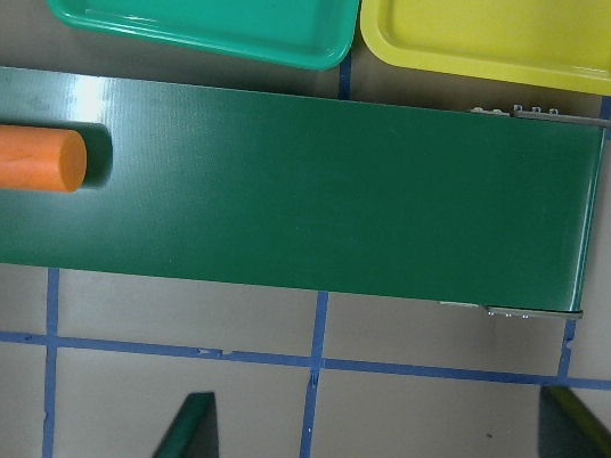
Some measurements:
<question>Report the distance the orange cylinder at (9,157) lies ahead of the fingertips along the gripper's heading. No need to be exact.</question>
<answer>About 22 centimetres.</answer>
<question>which way to nudge the arm for the orange cylinder at (9,157), left or right</question>
<answer>Left.</answer>
<question>wrist camera vertical offset from the gripper's centerline to the orange cylinder at (9,157)
No need to be exact.</question>
<answer>Up 7 centimetres.</answer>
